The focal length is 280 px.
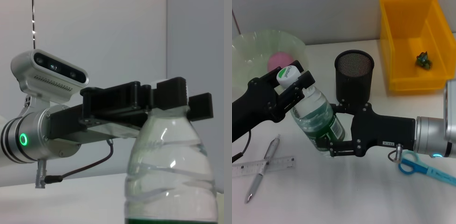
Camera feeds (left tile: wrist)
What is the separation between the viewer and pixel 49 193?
2.105 feet

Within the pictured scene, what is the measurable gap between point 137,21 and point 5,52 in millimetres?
361

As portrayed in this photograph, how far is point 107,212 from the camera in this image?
0.55m

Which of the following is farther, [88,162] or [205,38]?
[88,162]

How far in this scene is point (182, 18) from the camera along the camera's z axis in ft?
2.45

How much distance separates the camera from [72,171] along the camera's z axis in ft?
2.45

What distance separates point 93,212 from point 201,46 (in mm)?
451

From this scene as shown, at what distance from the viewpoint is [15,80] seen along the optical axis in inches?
27.47

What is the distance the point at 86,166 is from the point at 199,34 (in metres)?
0.44

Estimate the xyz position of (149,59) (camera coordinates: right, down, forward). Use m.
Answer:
(0.107, -0.148, 0.809)

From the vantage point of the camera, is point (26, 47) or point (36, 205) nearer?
point (36, 205)

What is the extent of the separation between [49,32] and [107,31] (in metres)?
0.15

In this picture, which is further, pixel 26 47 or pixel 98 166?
pixel 98 166

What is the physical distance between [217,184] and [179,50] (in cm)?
35.1

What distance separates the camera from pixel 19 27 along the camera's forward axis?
692mm

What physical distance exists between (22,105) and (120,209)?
13.85 inches

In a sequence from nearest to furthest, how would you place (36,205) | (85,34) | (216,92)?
(36,205)
(216,92)
(85,34)

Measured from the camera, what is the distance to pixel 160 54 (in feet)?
2.68

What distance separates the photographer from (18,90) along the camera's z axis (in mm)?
702

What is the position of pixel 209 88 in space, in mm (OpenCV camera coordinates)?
(227, -56, 669)

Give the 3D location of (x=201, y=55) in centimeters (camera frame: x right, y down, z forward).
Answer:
(21.3, -13.5, 68.9)

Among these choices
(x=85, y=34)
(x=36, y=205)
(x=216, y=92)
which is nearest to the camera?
(x=36, y=205)

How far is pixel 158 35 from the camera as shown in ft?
2.66
